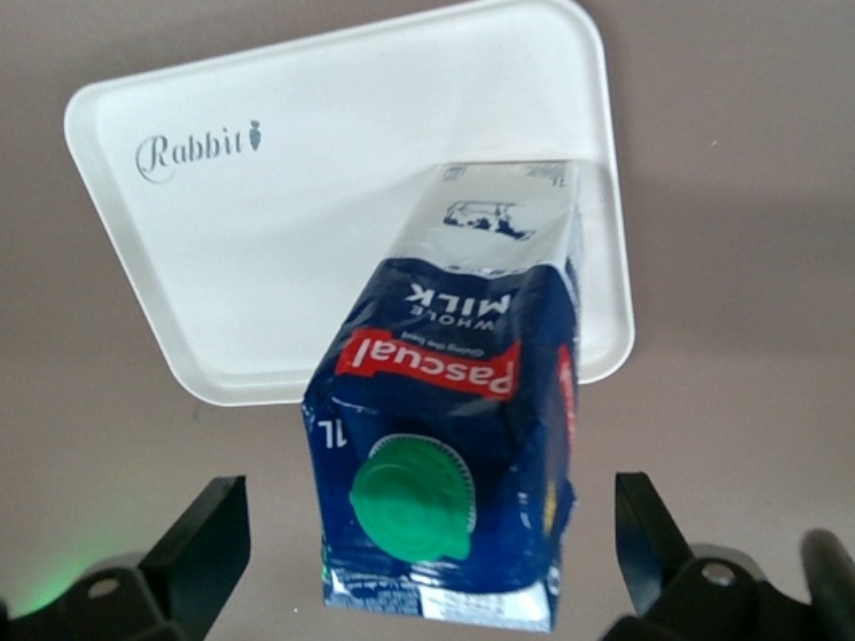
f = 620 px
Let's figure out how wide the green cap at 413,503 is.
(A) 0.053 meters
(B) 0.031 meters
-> (B)
